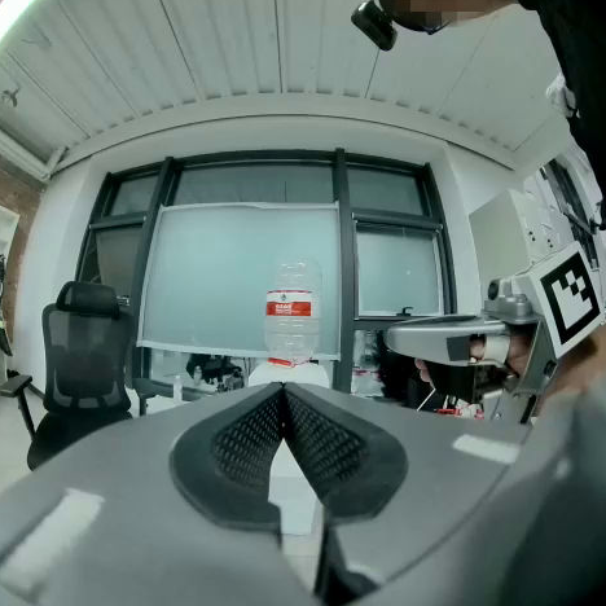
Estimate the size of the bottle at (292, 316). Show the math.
True size ≈ 39.4 cm
Opposite edges: (291, 365), (294, 263)
Size in the image = sqrt((294 - 291)^2 + (365 - 263)^2) = 102 px
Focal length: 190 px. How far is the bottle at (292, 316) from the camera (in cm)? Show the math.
Depth = focal length * true size / size in the image = 190 * 39.4 / 102 = 73.4 cm
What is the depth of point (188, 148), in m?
1.51
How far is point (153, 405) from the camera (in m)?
1.09
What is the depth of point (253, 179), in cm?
163.1
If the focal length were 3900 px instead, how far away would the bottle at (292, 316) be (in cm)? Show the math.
Depth = focal length * true size / size in the image = 3900 * 39.4 / 102 = 1506.5 cm
